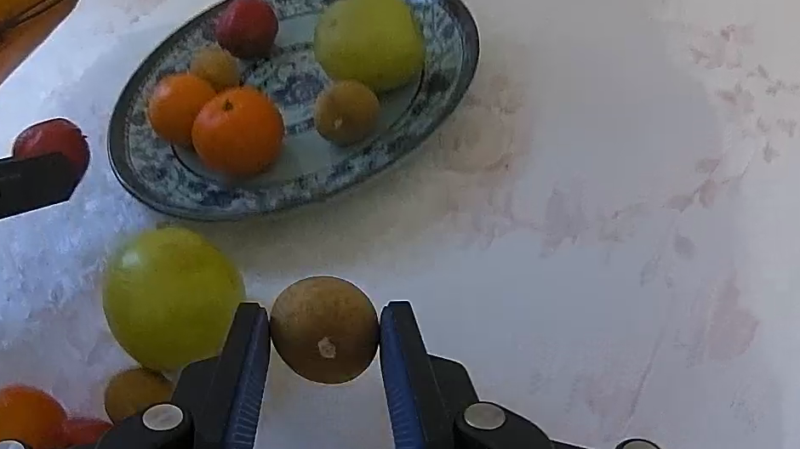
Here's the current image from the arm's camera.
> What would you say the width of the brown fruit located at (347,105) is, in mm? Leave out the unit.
24
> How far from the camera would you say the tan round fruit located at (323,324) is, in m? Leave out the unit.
0.108
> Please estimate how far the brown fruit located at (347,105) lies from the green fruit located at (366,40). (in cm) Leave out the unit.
2.7
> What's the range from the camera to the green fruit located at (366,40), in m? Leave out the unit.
0.195
